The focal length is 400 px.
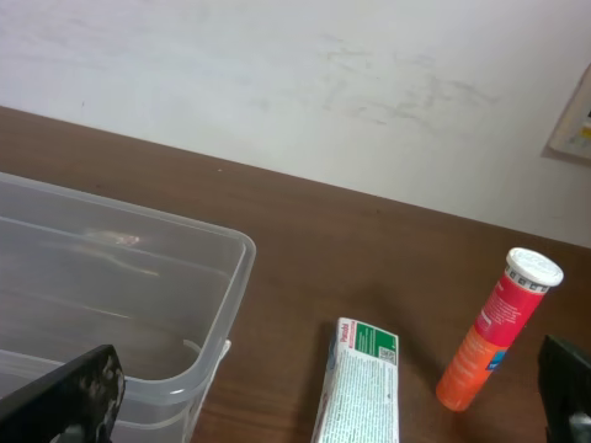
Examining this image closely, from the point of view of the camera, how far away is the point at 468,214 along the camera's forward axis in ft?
2.069

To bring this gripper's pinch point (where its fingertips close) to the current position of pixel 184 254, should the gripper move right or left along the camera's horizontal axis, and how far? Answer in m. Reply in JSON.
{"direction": "left", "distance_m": 0.080}

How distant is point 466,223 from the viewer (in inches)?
24.26

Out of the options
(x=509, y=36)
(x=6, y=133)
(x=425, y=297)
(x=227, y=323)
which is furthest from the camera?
(x=6, y=133)

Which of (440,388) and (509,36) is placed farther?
(509,36)

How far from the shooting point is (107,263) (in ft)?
0.954

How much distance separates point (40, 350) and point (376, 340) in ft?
0.788

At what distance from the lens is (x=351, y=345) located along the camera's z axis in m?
0.301

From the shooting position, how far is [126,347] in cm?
29.5

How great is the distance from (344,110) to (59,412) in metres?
0.550

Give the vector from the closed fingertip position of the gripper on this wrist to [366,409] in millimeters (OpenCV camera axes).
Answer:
(41, 86, 159)

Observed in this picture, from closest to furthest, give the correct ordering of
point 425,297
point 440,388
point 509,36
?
point 440,388, point 425,297, point 509,36

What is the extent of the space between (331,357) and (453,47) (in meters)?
0.438

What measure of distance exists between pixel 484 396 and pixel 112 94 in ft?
1.992

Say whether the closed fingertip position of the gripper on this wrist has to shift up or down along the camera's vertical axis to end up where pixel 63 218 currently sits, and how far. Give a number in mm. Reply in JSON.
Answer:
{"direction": "up", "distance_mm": 37}

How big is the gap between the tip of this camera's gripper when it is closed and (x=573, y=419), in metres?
0.054

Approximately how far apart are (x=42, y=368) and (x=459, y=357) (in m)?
0.261

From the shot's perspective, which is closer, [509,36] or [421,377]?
[421,377]

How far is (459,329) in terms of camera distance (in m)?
0.391

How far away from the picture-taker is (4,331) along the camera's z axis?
0.939 ft

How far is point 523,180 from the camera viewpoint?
592mm

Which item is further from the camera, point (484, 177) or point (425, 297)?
point (484, 177)

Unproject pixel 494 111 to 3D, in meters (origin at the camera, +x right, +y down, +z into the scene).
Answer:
(0.281, -0.156, 0.549)

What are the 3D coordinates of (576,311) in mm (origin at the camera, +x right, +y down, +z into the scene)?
(342, 110, 466)

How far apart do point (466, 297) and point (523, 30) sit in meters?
0.351

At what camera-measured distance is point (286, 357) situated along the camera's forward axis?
0.317m

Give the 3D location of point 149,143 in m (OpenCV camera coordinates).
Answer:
(-0.221, -0.119, 0.619)
